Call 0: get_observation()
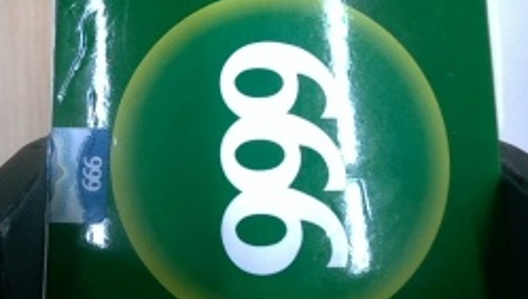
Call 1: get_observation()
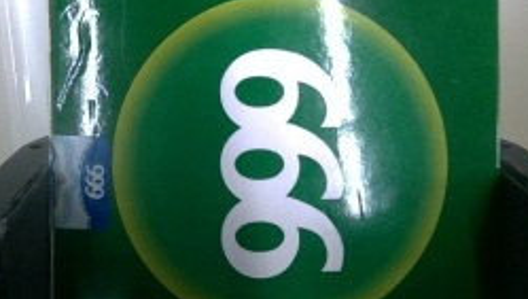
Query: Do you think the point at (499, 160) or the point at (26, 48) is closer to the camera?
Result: the point at (499, 160)
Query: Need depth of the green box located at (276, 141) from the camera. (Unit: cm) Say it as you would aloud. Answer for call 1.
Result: eight centimetres
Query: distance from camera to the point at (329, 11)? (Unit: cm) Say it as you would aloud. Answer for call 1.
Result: eight centimetres
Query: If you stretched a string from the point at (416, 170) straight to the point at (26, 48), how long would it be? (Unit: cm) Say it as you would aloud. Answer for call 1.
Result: fifteen centimetres
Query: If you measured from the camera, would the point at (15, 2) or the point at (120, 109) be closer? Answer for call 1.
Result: the point at (120, 109)
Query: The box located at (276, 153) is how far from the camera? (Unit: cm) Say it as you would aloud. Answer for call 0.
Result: eight centimetres
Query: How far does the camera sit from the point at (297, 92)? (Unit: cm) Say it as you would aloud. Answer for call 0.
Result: eight centimetres
